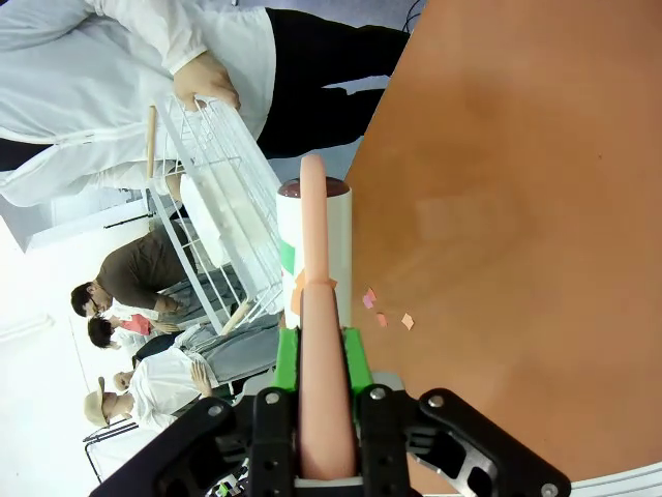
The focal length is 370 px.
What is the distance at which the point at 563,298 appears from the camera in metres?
0.357

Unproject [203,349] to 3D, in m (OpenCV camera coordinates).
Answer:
(-0.667, 0.484, 1.831)

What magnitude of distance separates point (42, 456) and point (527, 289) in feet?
13.410

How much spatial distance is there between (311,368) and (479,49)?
394 millimetres

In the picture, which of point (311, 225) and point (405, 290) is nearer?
point (311, 225)

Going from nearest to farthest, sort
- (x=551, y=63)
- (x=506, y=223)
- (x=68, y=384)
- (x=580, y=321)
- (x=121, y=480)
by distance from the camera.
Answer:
1. (x=121, y=480)
2. (x=551, y=63)
3. (x=580, y=321)
4. (x=506, y=223)
5. (x=68, y=384)

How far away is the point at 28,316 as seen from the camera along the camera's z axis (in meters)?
3.351

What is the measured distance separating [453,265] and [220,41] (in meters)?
0.560

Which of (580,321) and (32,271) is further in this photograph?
(32,271)

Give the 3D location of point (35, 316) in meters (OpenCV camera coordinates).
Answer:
(-3.431, 0.698, 3.341)

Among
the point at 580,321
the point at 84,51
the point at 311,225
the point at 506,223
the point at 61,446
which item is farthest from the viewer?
the point at 61,446

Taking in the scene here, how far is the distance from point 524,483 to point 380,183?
0.541 m

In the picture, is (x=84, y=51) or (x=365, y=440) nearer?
(x=365, y=440)

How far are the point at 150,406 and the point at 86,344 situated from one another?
2581 mm

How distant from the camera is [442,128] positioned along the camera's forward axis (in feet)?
1.457

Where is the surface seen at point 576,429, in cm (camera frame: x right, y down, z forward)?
(30.6, 21.7, 36.3)

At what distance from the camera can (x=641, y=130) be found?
23.5cm

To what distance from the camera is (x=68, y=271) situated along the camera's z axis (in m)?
3.689

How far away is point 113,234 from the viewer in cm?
397.3

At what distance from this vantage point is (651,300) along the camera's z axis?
263 millimetres

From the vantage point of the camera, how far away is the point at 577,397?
35.7 cm

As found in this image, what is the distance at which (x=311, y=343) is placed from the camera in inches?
5.49

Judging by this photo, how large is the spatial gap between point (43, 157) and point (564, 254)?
77.2 centimetres
